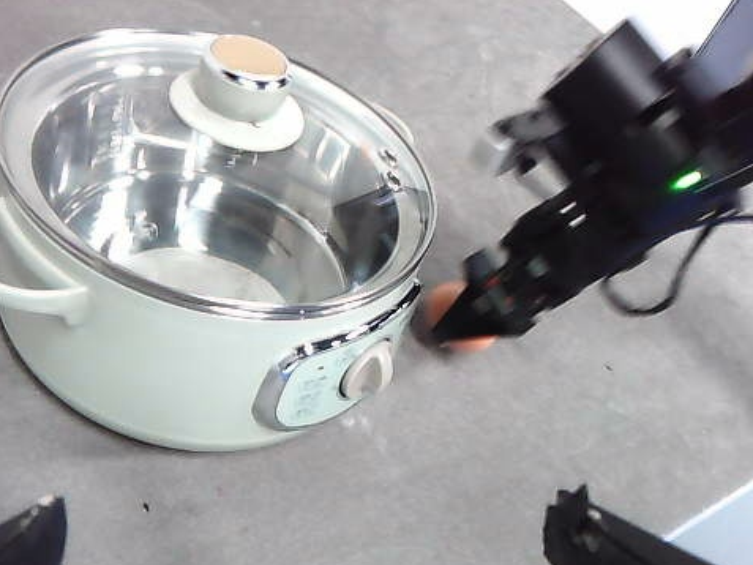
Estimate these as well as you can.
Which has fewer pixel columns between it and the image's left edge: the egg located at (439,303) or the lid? the lid
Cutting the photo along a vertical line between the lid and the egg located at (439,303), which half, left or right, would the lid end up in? left
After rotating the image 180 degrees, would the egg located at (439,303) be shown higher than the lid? yes
